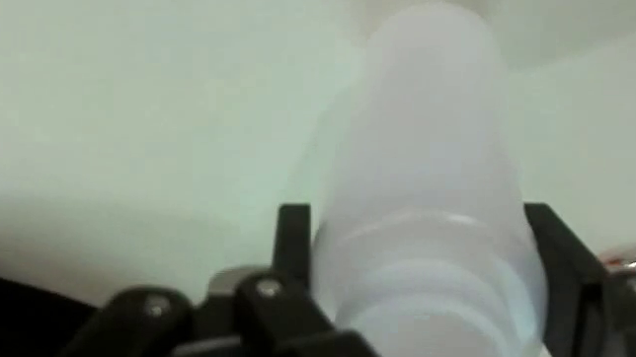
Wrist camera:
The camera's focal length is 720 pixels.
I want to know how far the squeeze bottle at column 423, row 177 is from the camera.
I'd say 16.3 cm.
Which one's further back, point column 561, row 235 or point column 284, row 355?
Point column 561, row 235 lies farther out.
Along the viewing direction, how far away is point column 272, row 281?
12.6 cm.
